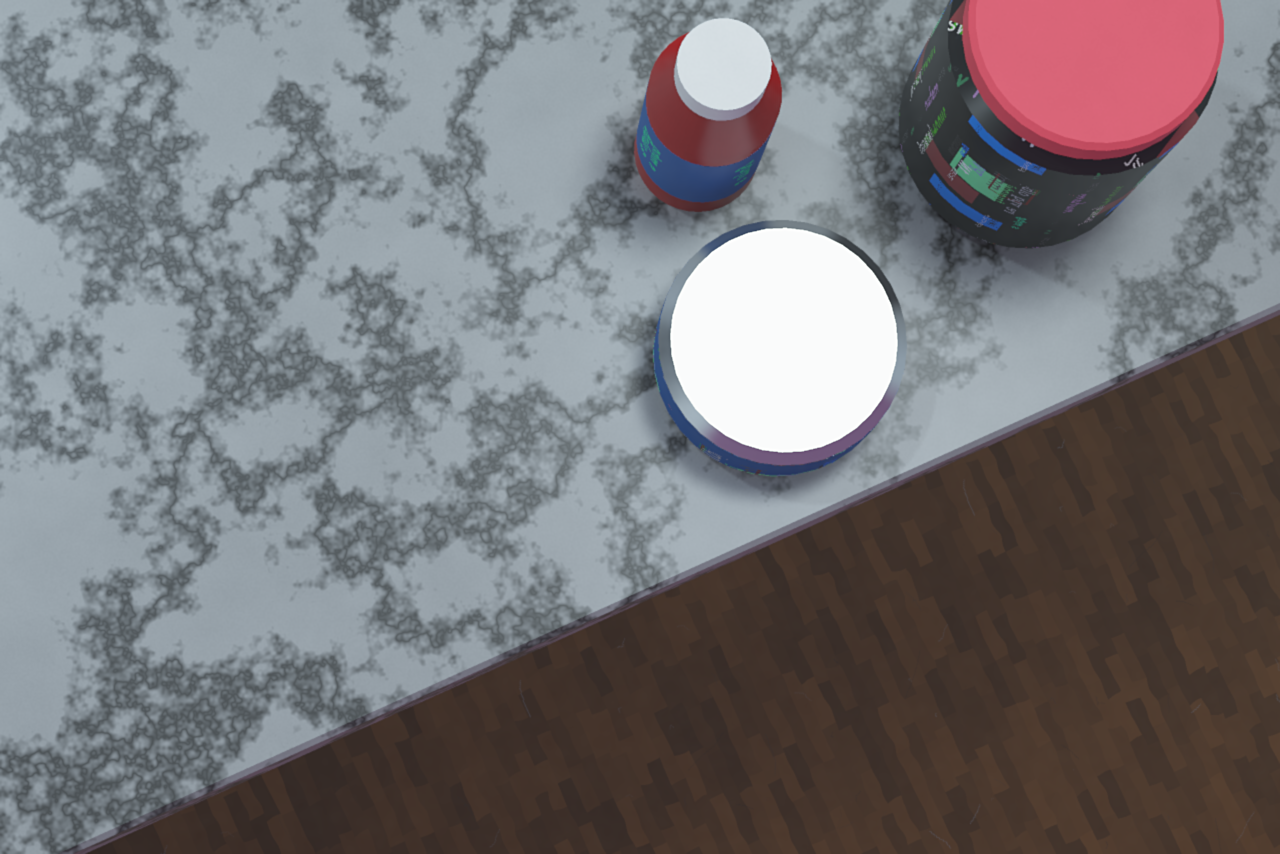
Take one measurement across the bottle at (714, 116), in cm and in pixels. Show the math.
True size ≈ 4.3 cm
Edges: (646, 94), (770, 135)
Apparent size = √((770 − 646)² + (135 − 94)²) = 131 px
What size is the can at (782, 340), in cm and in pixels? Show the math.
True size ≈ 8.7 cm
Edges: (722, 463), (836, 234)
Apparent size = √((836 − 722)² + (463 − 234)²) = 256 px
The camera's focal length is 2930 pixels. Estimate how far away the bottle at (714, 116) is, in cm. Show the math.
Distance = focal length × true size ÷ apparent size = 2930 × 4.3 ÷ 131 = 96.2 cm
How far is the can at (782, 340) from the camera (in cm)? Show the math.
Distance = focal length × true size ÷ apparent size = 2930 × 8.7 ÷ 256 = 99.6 cm
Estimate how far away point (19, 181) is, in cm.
102.0
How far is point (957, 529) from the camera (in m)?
1.80
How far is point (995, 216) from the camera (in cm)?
99.8
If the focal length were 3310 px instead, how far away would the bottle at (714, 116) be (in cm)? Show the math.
Distance = focal length × true size ÷ apparent size = 3310 × 4.3 ÷ 131 = 108.6 cm
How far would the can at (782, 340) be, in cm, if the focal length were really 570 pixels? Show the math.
Distance = focal length × true size ÷ apparent size = 570 × 8.7 ÷ 256 = 19.4 cm
